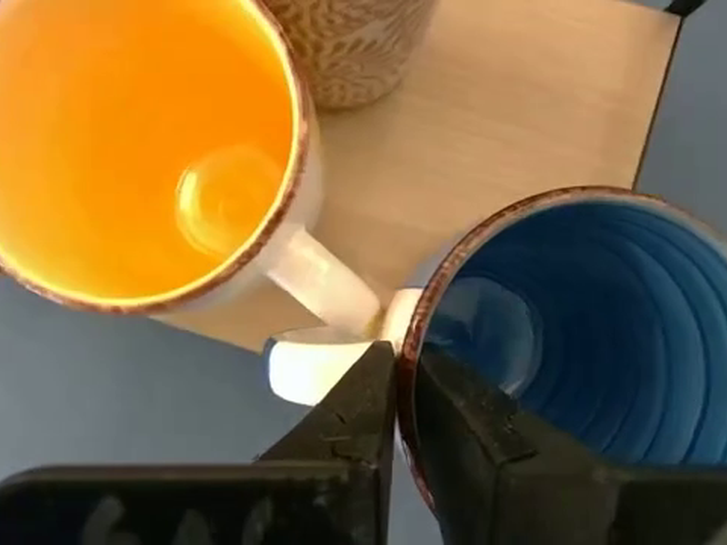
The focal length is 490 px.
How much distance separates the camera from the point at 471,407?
0.238 feet

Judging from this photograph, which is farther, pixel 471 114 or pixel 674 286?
pixel 471 114

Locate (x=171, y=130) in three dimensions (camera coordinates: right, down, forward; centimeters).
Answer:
(-6.3, -4.7, 16.1)

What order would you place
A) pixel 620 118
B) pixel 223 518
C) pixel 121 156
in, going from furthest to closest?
pixel 620 118
pixel 121 156
pixel 223 518

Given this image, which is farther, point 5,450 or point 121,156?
point 5,450

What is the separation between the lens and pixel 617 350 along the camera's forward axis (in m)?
0.133

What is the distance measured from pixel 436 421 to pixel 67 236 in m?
0.108

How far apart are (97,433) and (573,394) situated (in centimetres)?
23.1

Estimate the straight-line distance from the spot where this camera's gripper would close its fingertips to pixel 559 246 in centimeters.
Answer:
5.4

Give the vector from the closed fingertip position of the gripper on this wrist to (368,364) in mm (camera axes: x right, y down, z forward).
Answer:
(-8, -3, -18)

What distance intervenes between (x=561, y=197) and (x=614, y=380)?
62mm

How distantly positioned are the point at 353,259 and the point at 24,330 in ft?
0.604

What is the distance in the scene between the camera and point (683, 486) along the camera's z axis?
0.035 m

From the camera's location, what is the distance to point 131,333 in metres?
0.254

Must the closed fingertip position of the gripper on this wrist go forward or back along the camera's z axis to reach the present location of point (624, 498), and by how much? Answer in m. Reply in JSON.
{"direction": "back", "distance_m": 0.074}

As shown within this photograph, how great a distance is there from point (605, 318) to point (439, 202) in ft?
0.311

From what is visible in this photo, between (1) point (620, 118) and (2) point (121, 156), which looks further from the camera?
(1) point (620, 118)

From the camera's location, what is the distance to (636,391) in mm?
127

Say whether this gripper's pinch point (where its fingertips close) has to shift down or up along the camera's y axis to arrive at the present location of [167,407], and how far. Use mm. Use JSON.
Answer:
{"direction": "down", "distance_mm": 50}

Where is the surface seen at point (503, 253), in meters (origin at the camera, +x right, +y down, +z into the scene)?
(0.040, -0.005, 0.140)

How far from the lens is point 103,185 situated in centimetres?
14.6

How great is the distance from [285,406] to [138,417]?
77mm

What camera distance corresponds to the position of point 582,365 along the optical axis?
14.3cm

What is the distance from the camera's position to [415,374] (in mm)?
92

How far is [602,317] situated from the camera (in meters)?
0.136

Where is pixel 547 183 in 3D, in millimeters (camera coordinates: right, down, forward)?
(79, -38, 212)

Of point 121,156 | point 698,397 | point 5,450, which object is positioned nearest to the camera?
point 698,397
